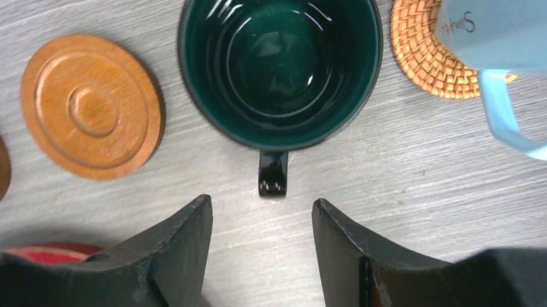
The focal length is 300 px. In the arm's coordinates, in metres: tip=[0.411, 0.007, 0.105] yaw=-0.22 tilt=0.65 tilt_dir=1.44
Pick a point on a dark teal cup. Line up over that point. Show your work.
Dark teal cup: pixel (280, 57)
Spot straight below the gripper: (263, 195)
Offset right in the image ≈ 0.007 m
Offset up in the image ≈ 0.082 m
Image right, in the arm's axes = (cos(yaw), sin(yaw)) = (cos(-0.22), sin(-0.22)) = (0.976, -0.218)
Image up, in the arm's axes = (-sin(yaw), cos(yaw)) = (0.218, 0.976)
Move = offset right · image right + offset up · image up = 0.007 · (0.976, -0.218) + 0.082 · (0.218, 0.976) = (0.025, 0.079) m
Target = tip + move = (0.411, 0.007) + (0.025, 0.079) = (0.436, 0.086) m
Distance to move = √(0.025² + 0.079²) = 0.083 m
Lined up to begin with (within 0.02 m)? 0.083 ≥ 0.02, so no
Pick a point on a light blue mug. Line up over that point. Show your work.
Light blue mug: pixel (500, 34)
Spot straight below the gripper: (263, 195)
Offset right in the image ≈ 0.104 m
Offset up in the image ≈ 0.080 m
Image right, in the arm's axes = (cos(yaw), sin(yaw)) = (cos(-0.22), sin(-0.22)) = (0.976, -0.218)
Image up, in the arm's axes = (-sin(yaw), cos(yaw)) = (0.218, 0.976)
Move = offset right · image right + offset up · image up = 0.104 · (0.976, -0.218) + 0.080 · (0.218, 0.976) = (0.119, 0.055) m
Target = tip + move = (0.411, 0.007) + (0.119, 0.055) = (0.530, 0.062) m
Distance to move = √(0.119² + 0.055²) = 0.131 m
Lined up to begin with (within 0.02 m)? 0.131 ≥ 0.02, so no
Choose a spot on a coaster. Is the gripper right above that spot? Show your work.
Coaster: pixel (92, 109)
Spot straight below the gripper: (263, 195)
Offset right in the image ≈ -0.137 m
Offset up in the image ≈ 0.044 m
Image right, in the arm's axes = (cos(yaw), sin(yaw)) = (cos(-0.22), sin(-0.22)) = (0.976, -0.218)
Image up, in the arm's axes = (-sin(yaw), cos(yaw)) = (0.218, 0.976)
Move = offset right · image right + offset up · image up = -0.137 · (0.976, -0.218) + 0.044 · (0.218, 0.976) = (-0.124, 0.073) m
Target = tip + move = (0.411, 0.007) + (-0.124, 0.073) = (0.287, 0.080) m
Distance to move = √((-0.124)² + 0.073²) = 0.144 m
Lined up (within 0.02 m)? 0.144 ≥ 0.02, so no
